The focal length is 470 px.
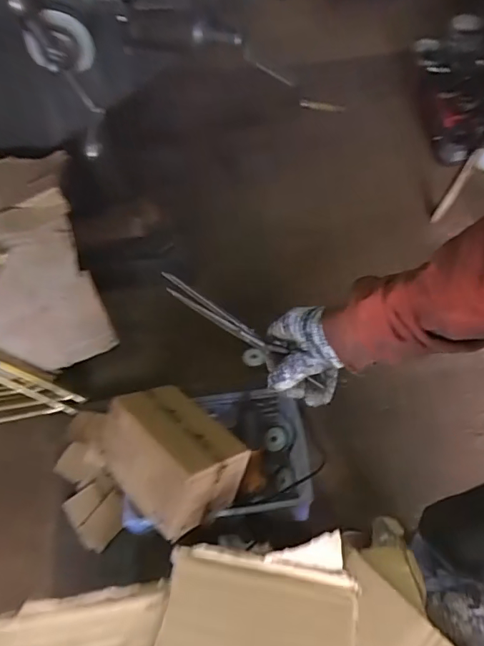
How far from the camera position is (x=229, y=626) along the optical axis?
42.4cm

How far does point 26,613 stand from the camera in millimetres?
429

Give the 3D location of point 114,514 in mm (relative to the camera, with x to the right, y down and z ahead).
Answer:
(-300, 451, 1115)

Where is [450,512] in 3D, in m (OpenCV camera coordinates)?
(0.299, 0.272, 0.681)

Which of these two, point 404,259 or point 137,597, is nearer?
point 137,597

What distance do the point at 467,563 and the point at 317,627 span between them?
13.21 inches

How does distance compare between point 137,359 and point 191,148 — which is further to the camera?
point 191,148

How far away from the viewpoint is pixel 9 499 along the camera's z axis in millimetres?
1161

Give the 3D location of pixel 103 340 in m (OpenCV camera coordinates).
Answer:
(-0.361, 0.046, 1.230)

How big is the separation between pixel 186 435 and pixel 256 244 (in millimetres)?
1302

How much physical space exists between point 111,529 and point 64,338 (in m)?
0.473

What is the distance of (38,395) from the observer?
47.74 inches

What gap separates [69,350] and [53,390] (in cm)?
11.5

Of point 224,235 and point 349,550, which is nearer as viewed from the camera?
point 349,550

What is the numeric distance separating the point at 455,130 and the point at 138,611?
1802 millimetres

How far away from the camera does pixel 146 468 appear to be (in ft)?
2.990

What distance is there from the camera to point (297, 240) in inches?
82.76

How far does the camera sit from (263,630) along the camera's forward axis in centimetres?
42.2

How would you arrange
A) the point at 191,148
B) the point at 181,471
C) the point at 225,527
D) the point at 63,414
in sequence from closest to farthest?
1. the point at 181,471
2. the point at 225,527
3. the point at 63,414
4. the point at 191,148

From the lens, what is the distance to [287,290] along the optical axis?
86.55 inches

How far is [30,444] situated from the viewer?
119.9 centimetres

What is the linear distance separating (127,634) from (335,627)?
0.609 ft

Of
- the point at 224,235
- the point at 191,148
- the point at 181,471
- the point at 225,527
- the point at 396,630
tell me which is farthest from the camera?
the point at 224,235
